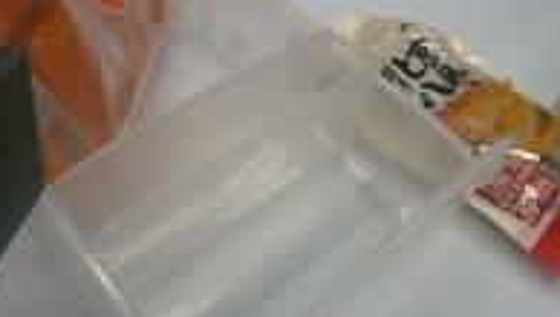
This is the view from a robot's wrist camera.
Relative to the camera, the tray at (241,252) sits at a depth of 25.9 centimeters.
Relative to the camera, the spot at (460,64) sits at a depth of 33.2 centimeters.
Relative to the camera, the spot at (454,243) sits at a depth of 27.6 centimeters.
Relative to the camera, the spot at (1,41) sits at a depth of 18.0 centimeters.
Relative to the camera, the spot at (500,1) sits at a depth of 38.1 centimeters.
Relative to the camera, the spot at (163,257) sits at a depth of 24.8 centimeters.
